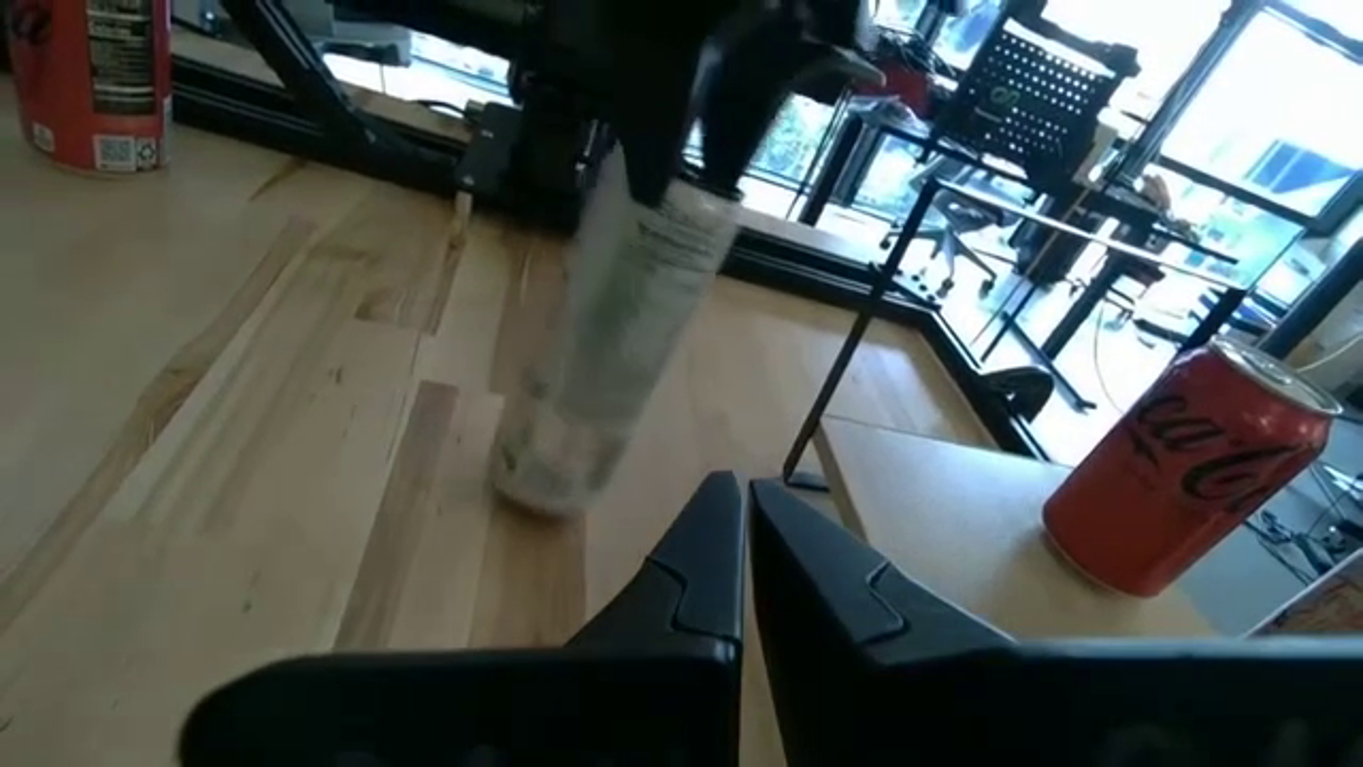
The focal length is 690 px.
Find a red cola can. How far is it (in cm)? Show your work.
Pixel: (1183, 480)
Opposite edges: (1090, 580), (1282, 367)
Size in pixels = √((1282 − 1090)² + (580 − 367)²) = 287 px
Physical size ≈ 12.7 cm
Depth = focal length × physical size / size in pixels = 690 × 12.7 / 287 = 30.5 cm
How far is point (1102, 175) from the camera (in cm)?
242.9
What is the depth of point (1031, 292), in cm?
345.7
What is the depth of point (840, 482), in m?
0.34
